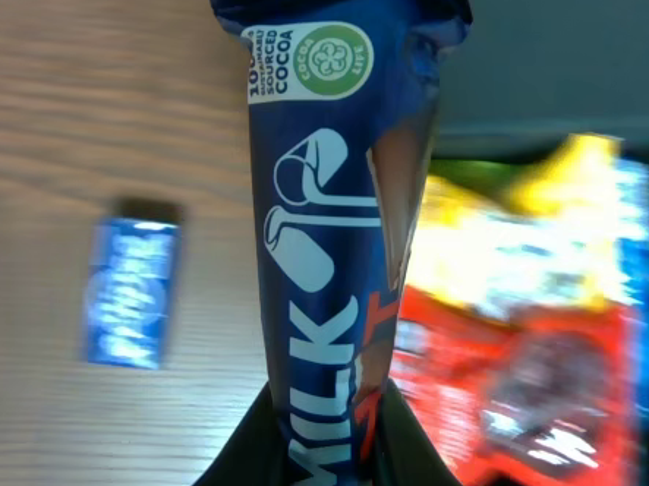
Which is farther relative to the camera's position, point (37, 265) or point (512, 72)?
point (37, 265)

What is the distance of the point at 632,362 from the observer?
0.852ft

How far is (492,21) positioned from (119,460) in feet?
1.019

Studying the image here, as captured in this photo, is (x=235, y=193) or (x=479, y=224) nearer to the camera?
(x=479, y=224)

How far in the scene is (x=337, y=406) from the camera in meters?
0.070

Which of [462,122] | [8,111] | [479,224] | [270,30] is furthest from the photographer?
[8,111]

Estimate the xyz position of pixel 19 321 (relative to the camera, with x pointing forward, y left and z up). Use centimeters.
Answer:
(25.8, 16.6, -4.3)

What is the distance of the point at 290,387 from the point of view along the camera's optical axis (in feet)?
0.229

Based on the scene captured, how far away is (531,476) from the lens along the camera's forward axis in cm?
22.7

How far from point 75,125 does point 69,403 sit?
0.154 metres

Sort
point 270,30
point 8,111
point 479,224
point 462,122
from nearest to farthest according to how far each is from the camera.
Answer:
point 270,30, point 462,122, point 479,224, point 8,111

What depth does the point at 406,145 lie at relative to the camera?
2.67 inches

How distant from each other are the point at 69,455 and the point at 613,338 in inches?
11.70

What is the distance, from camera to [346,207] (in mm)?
64

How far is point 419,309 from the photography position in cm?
23.1

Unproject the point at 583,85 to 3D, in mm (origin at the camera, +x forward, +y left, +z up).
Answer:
(226, -125, 76)

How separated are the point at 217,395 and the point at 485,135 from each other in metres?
0.201

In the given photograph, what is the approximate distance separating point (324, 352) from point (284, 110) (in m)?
0.034

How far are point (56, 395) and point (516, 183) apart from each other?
0.275 meters

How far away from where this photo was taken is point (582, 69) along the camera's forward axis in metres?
0.230

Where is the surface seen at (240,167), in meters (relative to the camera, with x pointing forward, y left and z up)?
(0.273, 0.048, 0.043)

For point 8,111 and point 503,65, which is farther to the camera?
point 8,111

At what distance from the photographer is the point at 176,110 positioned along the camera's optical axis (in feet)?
0.874
